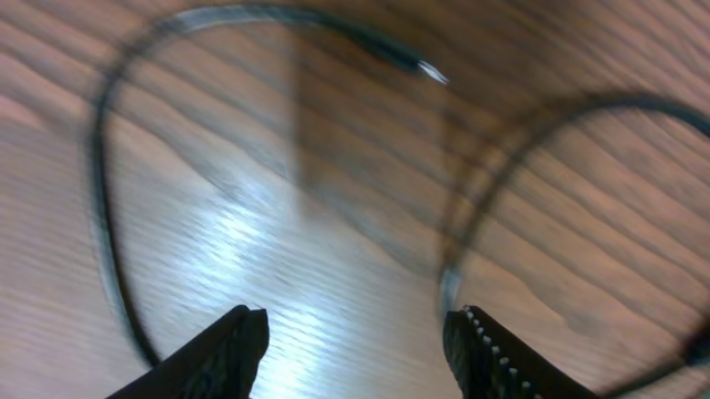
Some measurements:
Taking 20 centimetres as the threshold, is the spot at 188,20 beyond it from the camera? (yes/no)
no
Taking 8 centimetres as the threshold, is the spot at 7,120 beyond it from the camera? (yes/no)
yes
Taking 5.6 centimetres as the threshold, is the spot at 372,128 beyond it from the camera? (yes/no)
yes
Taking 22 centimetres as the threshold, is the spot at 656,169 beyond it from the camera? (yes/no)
no
